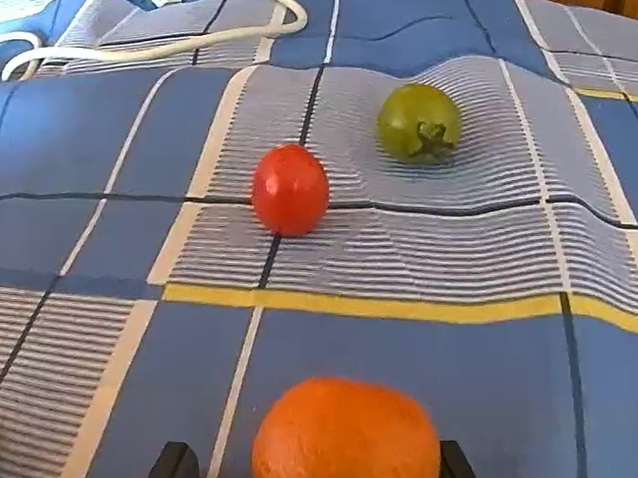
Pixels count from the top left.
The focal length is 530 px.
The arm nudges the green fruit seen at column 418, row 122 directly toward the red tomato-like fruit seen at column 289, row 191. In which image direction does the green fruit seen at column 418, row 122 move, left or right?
left
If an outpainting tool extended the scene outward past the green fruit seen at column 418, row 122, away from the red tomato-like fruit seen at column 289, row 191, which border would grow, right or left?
right
